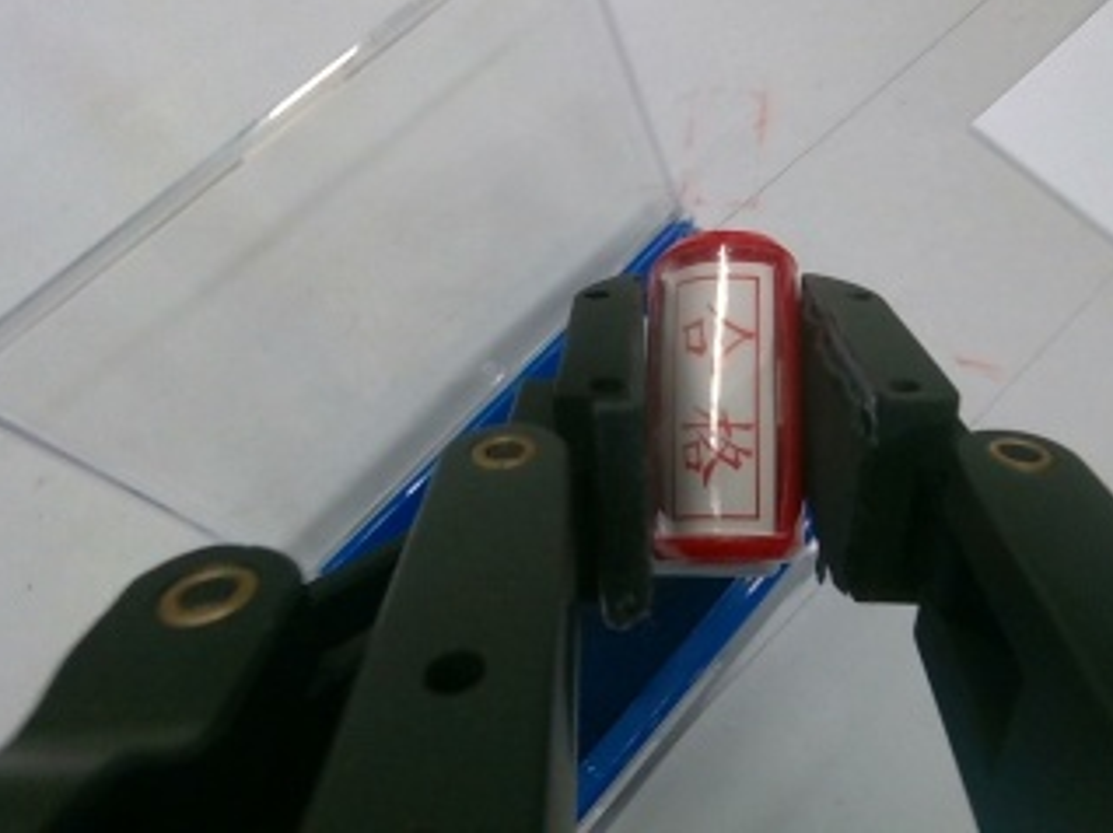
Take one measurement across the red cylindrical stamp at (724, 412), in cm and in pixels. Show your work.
Actual span ≈ 4.6 cm
Opposite edges: (724, 232), (724, 561)
Apparent span = 561 - 232 = 329 px
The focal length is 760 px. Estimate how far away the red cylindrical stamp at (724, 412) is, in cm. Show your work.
Distance from the camera = focal length * actual span / apparent span = 760 * 4.6 / 329 = 10.6 cm
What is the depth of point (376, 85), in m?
0.243
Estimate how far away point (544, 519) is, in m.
0.070
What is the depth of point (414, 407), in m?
0.209
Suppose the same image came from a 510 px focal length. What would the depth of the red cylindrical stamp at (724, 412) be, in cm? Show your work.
Distance from the camera = focal length * actual span / apparent span = 510 * 4.6 / 329 = 7.1 cm
